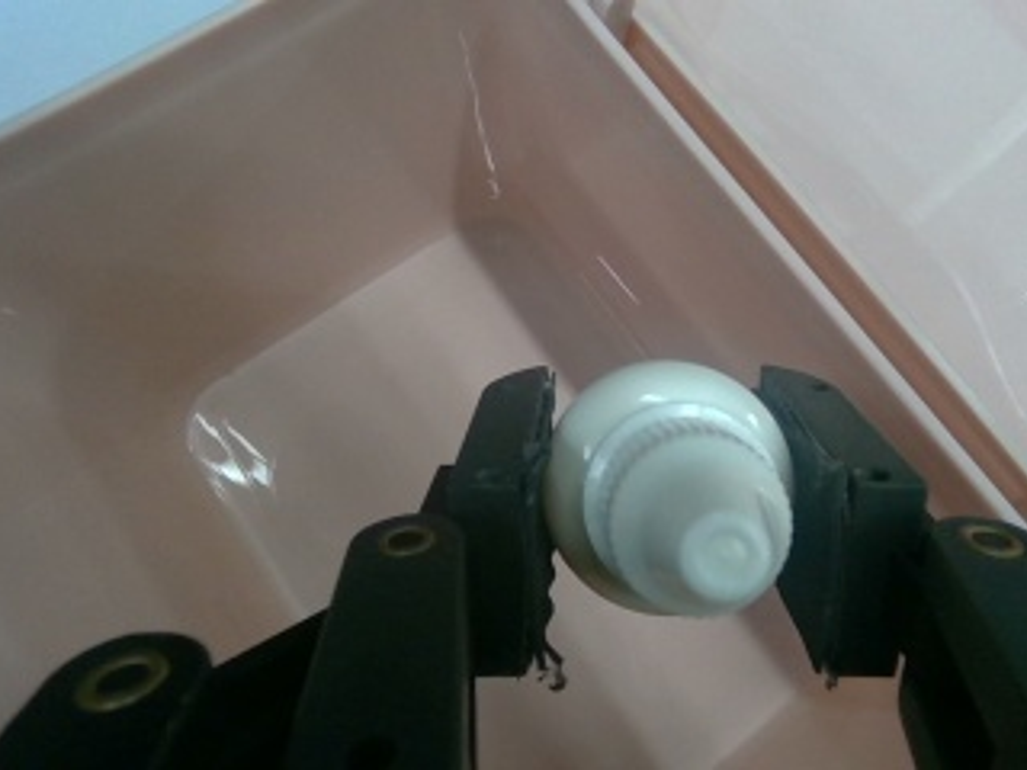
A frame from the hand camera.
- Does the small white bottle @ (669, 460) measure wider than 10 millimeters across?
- yes
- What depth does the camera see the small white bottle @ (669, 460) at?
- The camera is 7.7 centimeters from the small white bottle @ (669, 460).
